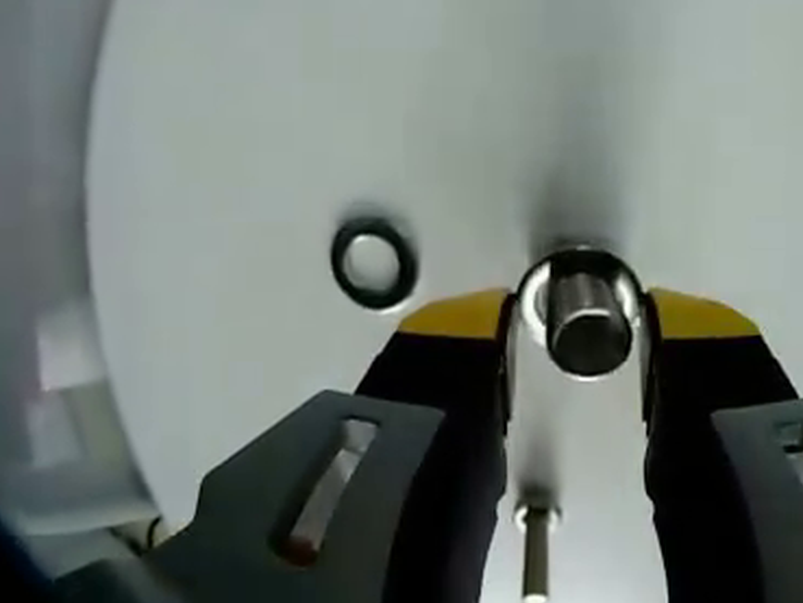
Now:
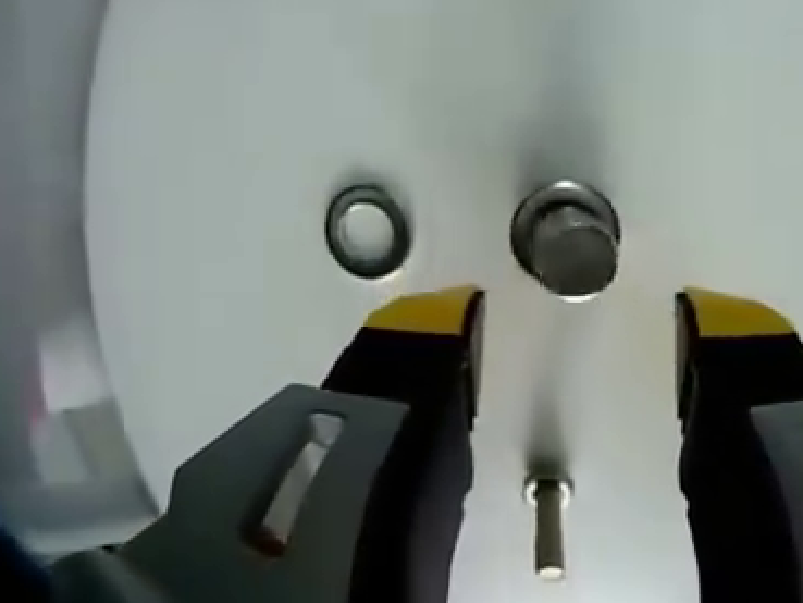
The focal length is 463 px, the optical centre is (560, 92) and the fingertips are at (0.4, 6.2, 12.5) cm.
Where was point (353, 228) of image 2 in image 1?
[358, 259]
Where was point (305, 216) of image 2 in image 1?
[309, 242]
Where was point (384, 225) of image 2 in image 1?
[389, 257]
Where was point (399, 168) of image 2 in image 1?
[405, 201]
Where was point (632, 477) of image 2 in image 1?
[615, 506]
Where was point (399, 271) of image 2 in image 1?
[405, 302]
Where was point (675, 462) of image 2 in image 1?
[641, 466]
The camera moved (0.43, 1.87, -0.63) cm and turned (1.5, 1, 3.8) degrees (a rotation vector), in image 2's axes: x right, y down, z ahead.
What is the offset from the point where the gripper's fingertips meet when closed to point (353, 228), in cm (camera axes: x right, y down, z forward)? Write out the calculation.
In image 1: (358, 259)
Lens distortion: too large to triangulate
Estimated depth: about 15.3 cm
Right of the camera: about -7.6 cm
Down from the camera: about 5.0 cm
From the fingertips = (right, down, depth) - fingertips = (-7.6, 5.0, 15.3) - (0.4, 6.2, 12.5) = (-8.0, -1.2, 2.8) cm
Is that point where the fingertips would close? no
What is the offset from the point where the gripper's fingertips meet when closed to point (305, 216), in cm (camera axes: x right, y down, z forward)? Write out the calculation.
In image 1: (309, 242)
Lens distortion: too large to triangulate
Estimated depth: about 15.4 cm
Right of the camera: about -9.8 cm
Down from the camera: about 4.8 cm
From the fingertips = (right, down, depth) - fingertips = (-9.8, 4.8, 15.4) - (0.4, 6.2, 12.5) = (-10.2, -1.4, 2.9) cm
Is that point where the fingertips would close? no
